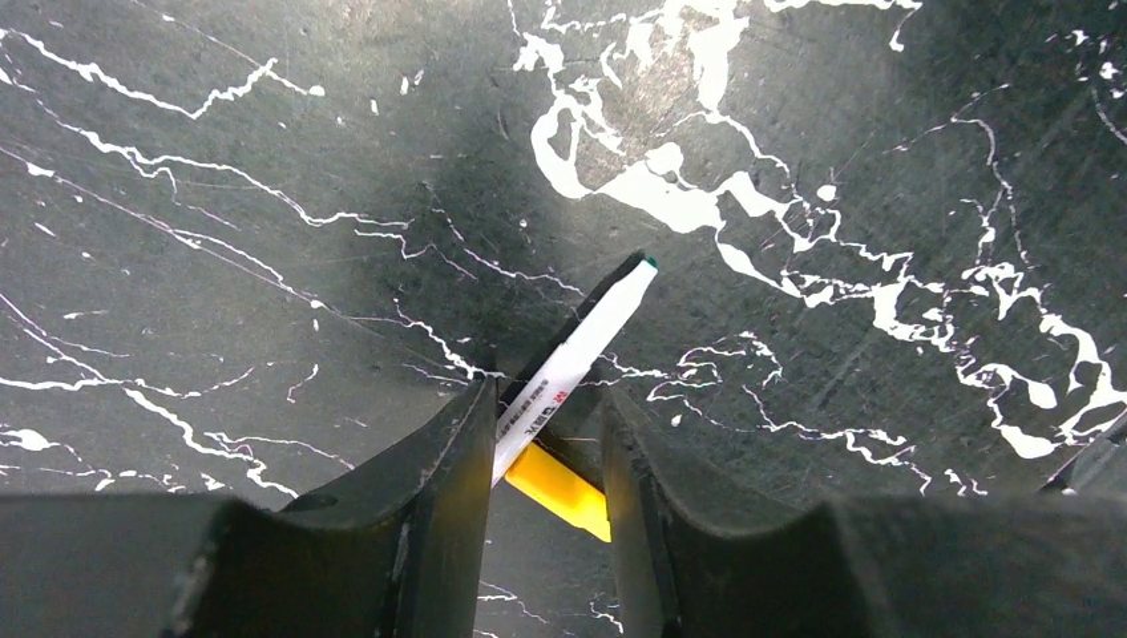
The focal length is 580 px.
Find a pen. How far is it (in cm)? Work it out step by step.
Location: (565, 368)
Edges: (495, 454), (652, 262)
Span in pixels = √((652 − 495)² + (454 − 262)²) = 248 px
True span ≈ 6.5 cm
Distance from the camera = focal length × true span ÷ span in pixels = 580 × 6.5 ÷ 248 = 15.2 cm
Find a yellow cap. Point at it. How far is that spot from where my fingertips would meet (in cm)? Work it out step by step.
Where the fingertips would meet: at (545, 397), depth ≈ 14.9 cm
Yellow cap: at (537, 475), depth ≈ 15.6 cm
Forward = object depth − fingertip depth = 15.6 − 14.9 = 0.7 cm
Right of the fingertips ≈ -0.2 cm
Down from the fingertips ≈ 2.2 cm
Total distance = √(forward² + right² + down²) = √(0.7² + (-0.2)² + 2.2²) = 2.3 cm
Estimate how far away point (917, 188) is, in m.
0.144
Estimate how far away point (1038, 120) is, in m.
0.141
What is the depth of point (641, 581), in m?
0.100
